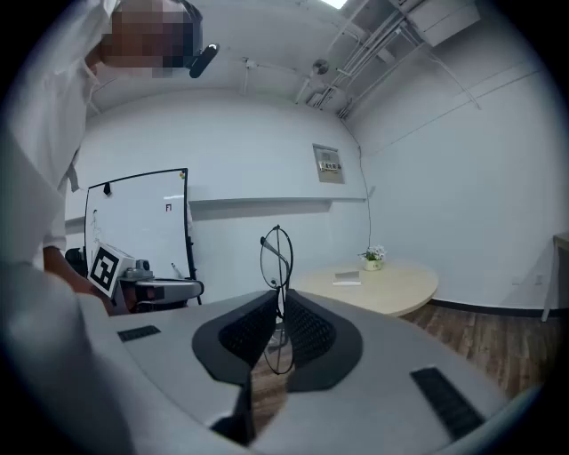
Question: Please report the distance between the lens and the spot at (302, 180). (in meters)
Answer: Around 1.507 meters.

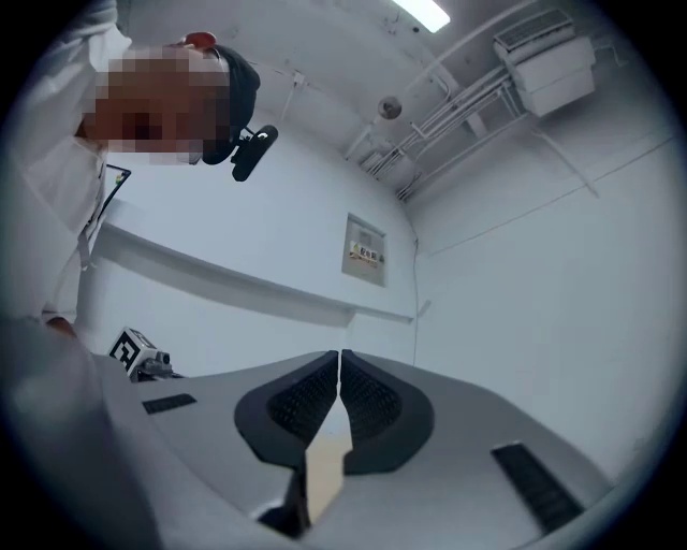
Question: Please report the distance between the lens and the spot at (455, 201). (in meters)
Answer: Around 1.499 meters.

